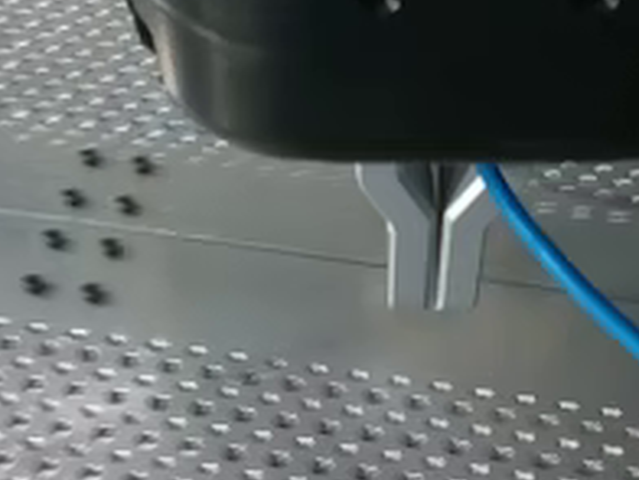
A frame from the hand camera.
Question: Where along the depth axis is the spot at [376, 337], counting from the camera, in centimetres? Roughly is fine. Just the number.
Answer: 49

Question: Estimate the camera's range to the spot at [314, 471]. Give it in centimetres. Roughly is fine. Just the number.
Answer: 45

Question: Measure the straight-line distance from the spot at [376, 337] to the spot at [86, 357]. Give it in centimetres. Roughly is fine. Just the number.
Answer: 14

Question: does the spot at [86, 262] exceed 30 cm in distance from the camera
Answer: yep

